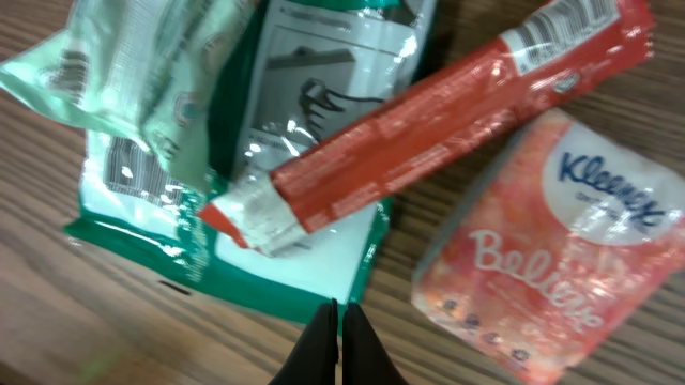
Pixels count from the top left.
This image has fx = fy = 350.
Q1. Taking the top-left corner as the origin, which would have the maximum y pixel coordinate, the red snack bar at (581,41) or the red packet at (558,249)?
A1. the red packet

Q2. After a quarter turn to the left, which edge would the red snack bar be closer to, the bottom or top?
A2. top

Q3. Suppose the image is mirrored across its vertical midline. Is the red packet at (558,249) then left or right of centre?
A3. left

Q4. Is the red snack bar most distant from the left or right edge of the photo?
A4. left

Q5. During a left-to-right gripper sweep in the camera's view, is the red packet at (558,249) reached after or before the gripper's present spot?
A5. after

